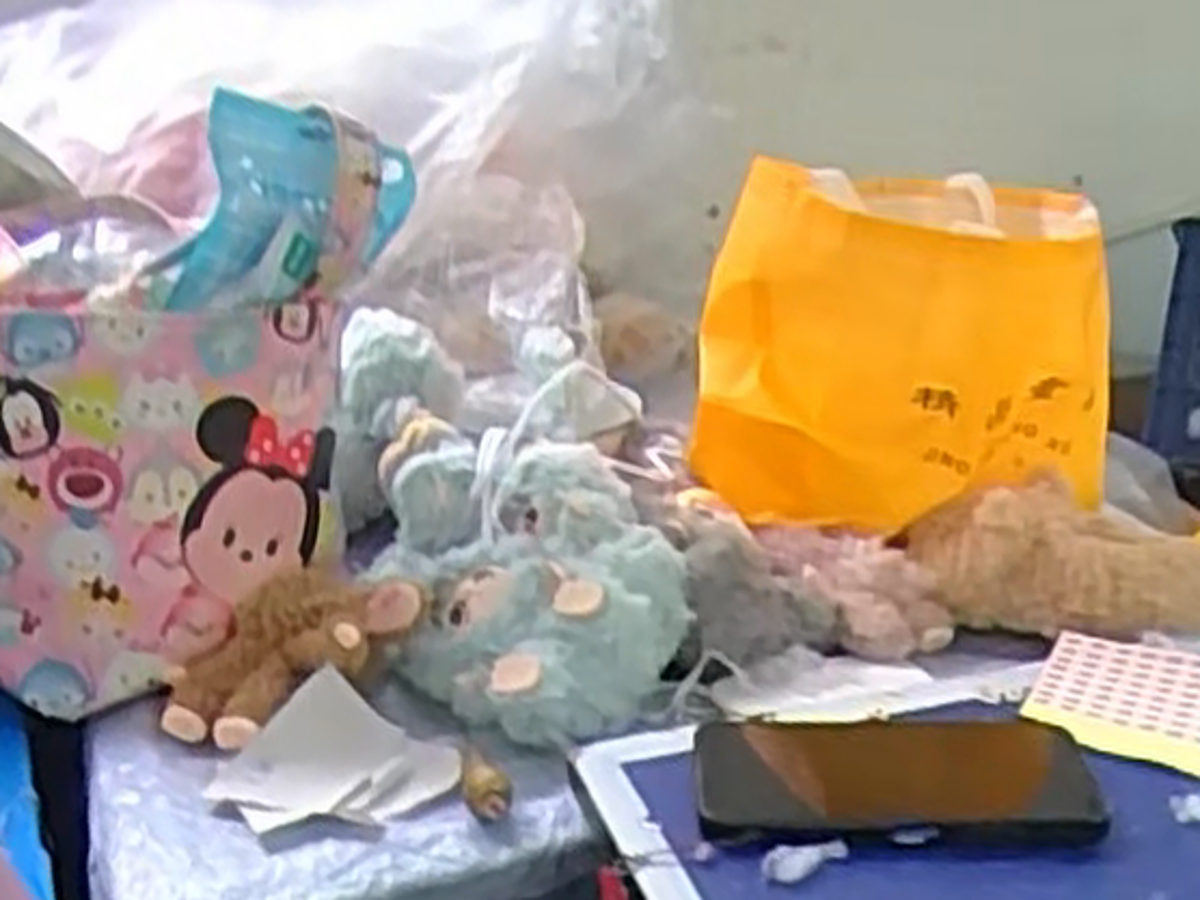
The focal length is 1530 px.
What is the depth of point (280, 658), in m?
0.746
